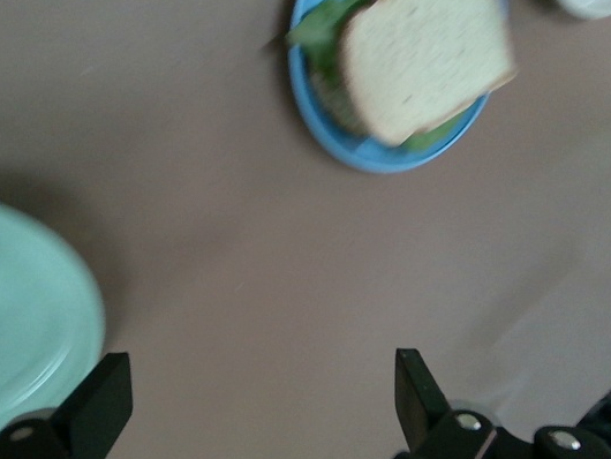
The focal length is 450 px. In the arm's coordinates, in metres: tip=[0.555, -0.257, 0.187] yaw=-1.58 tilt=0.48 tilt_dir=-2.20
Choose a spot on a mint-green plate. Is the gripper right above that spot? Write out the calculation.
Mint-green plate: at (12, 308)
Where the gripper would land: (177, 192)
Error right in the image ≈ -0.119 m
Error up in the image ≈ -0.059 m
Image right, in the arm's axes = (cos(yaw), sin(yaw)) = (cos(-1.58), sin(-1.58)) = (-0.009, -1.000)
Image up, in the arm's axes = (-sin(yaw), cos(yaw)) = (1.000, -0.009)
Move = error right · image right + error up · image up = -0.119 · (-0.009, -1.000) + (-0.059) · (1.000, -0.009) = (-0.058, 0.120) m
Target = tip + move = (0.555, -0.257) + (-0.058, 0.120) = (0.497, -0.137) m
Distance to move = √((-0.058)² + 0.120²) = 0.133 m
Lined up (within 0.02 m)? 0.133 ≥ 0.02, so no
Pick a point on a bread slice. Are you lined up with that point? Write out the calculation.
Bread slice: at (422, 51)
Where the gripper would land: (177, 192)
Error right in the image ≈ 0.169 m
Error up in the image ≈ 0.097 m
Image right, in the arm's axes = (cos(yaw), sin(yaw)) = (cos(-1.58), sin(-1.58)) = (-0.009, -1.000)
Image up, in the arm's axes = (-sin(yaw), cos(yaw)) = (1.000, -0.009)
Move = error right · image right + error up · image up = 0.169 · (-0.009, -1.000) + 0.097 · (1.000, -0.009) = (0.095, -0.170) m
Target = tip + move = (0.555, -0.257) + (0.095, -0.170) = (0.650, -0.427) m
Distance to move = √(0.095² + (-0.170)²) = 0.195 m
Lined up (within 0.02 m)? 0.195 ≥ 0.02, so no
